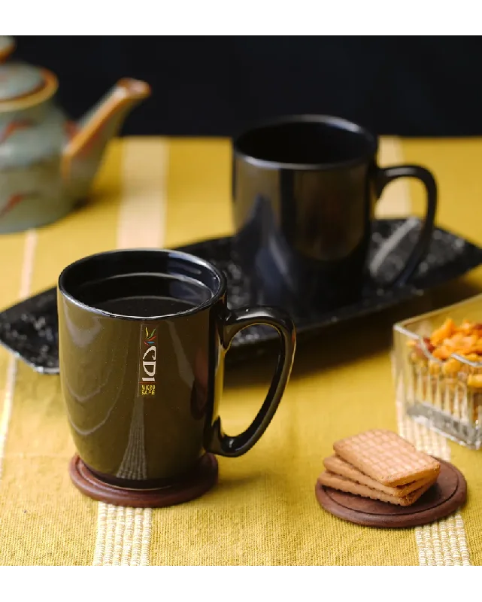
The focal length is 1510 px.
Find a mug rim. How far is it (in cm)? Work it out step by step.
Position in the image: (150, 250)
Endpoints: (57, 282), (225, 282)
Span in the image = 225 - 57 = 168 px
Actual span ≈ 9.2 cm
Depth = focal length * actual span / span in the image = 1510 * 9.2 / 168 = 82.7 cm
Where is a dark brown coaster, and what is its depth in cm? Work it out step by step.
Position in the image: (393, 513)
Endpoints: (327, 510), (465, 495)
Span in the image = sqrt((465 - 327)^2 + (510 - 495)^2) = 139 px
Actual span ≈ 7.6 cm
Depth = focal length * actual span / span in the image = 1510 * 7.6 / 139 = 82.6 cm
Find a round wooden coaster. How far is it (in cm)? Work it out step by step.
Position in the image: (147, 496)
Endpoints: (77, 487), (216, 482)
Span in the image = sqrt((216 - 77)^2 + (487 - 482)^2) = 139 px
Actual span ≈ 7.7 cm
Depth = focal length * actual span / span in the image = 1510 * 7.7 / 139 = 83.6 cm
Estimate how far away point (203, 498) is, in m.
0.844
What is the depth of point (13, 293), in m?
1.109
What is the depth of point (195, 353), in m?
0.803
